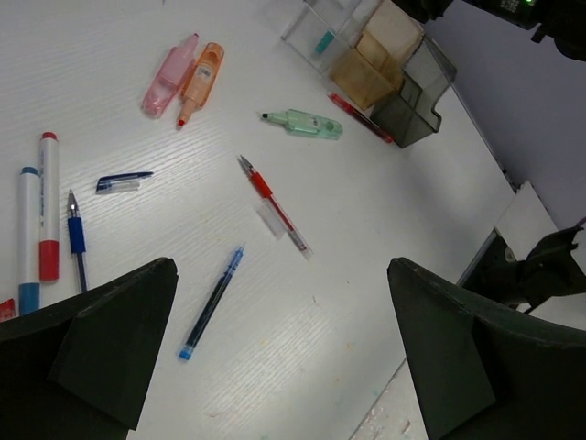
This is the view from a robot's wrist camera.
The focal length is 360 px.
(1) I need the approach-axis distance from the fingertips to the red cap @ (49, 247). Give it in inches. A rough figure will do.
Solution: 3 in
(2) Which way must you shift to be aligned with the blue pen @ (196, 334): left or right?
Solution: left
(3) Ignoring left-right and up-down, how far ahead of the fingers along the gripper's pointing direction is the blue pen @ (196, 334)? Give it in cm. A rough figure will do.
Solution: 4 cm
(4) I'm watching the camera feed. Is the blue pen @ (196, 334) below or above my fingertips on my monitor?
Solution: below
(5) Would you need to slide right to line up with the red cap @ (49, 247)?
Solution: no
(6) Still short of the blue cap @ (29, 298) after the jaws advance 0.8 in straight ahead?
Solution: yes
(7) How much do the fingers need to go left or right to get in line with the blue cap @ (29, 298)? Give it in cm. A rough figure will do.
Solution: 19 cm to the left
